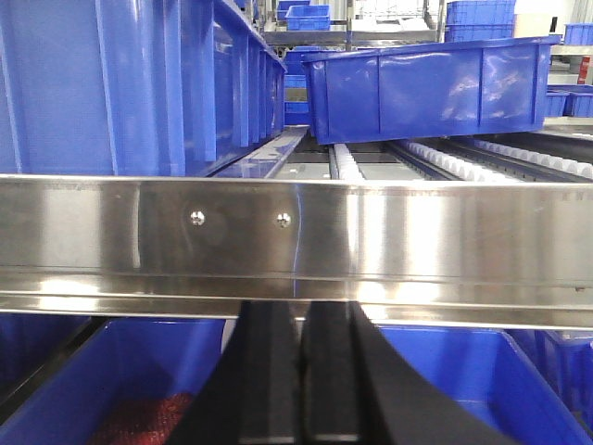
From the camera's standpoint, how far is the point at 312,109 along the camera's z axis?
931 mm

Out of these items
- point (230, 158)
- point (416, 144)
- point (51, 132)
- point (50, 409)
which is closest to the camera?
point (51, 132)

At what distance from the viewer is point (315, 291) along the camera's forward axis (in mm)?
302

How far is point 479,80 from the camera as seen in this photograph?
0.88 meters

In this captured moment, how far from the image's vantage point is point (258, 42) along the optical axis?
658mm

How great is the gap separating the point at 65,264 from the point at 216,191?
111 mm

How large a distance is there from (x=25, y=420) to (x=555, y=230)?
661 mm

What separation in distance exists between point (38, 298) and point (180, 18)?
0.709 ft

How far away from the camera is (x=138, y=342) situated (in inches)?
33.51

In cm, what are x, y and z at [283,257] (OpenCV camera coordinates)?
(-0.8, 3.3, 29.9)

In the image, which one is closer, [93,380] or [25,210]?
[25,210]

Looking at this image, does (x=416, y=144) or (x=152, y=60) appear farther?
(x=416, y=144)

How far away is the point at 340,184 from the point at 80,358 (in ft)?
2.18

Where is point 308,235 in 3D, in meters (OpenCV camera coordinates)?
(0.008, 0.018, 0.295)

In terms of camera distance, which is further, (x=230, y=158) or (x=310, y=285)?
(x=230, y=158)

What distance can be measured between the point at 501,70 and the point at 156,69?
75.9cm

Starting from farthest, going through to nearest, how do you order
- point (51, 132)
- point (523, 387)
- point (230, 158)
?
point (523, 387) → point (230, 158) → point (51, 132)

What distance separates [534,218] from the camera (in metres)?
0.29

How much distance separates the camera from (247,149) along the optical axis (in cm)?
70.8

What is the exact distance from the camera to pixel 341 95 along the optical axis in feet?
2.92

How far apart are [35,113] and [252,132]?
1.410 feet

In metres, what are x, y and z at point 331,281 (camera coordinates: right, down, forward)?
(0.024, 0.049, 0.301)

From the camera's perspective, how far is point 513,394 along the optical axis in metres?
0.79
